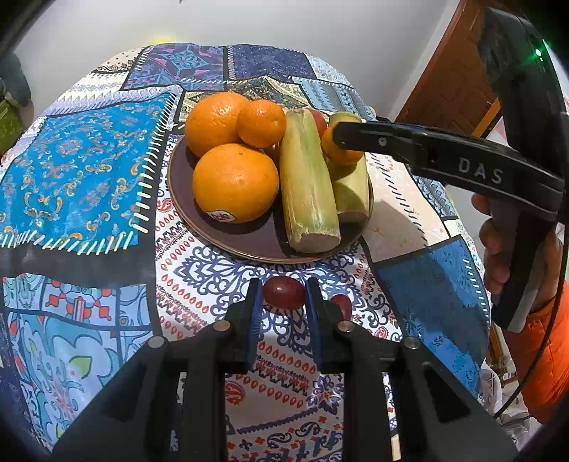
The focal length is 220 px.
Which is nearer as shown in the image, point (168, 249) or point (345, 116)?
point (168, 249)

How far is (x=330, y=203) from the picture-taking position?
0.136 metres

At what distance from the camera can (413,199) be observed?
256mm

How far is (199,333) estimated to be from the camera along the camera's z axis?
0.237 ft

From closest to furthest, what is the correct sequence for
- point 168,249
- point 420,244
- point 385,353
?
point 385,353 < point 168,249 < point 420,244

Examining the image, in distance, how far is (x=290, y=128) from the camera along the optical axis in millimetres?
152

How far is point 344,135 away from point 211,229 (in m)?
0.108

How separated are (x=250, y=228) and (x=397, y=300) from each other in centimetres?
13.4

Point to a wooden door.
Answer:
(452, 82)

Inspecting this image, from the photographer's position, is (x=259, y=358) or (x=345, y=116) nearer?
(x=259, y=358)

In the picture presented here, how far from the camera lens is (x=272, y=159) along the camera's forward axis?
0.540 feet

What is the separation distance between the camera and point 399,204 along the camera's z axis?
24.0 cm

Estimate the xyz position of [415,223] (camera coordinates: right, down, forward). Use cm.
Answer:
(15.5, -0.6, 22.8)

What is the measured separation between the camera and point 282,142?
6.07 inches

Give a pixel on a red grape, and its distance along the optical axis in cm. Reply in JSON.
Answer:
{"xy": [283, 292], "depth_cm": 12.3}

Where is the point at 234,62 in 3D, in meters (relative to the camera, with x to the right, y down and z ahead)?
(-0.116, -0.382, 0.383)

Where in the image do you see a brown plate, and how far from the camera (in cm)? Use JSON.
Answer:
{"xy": [185, 199], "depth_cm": 15.4}

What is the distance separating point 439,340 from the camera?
14.8 cm

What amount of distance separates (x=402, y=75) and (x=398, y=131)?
214.8cm

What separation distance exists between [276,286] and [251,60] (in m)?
0.513
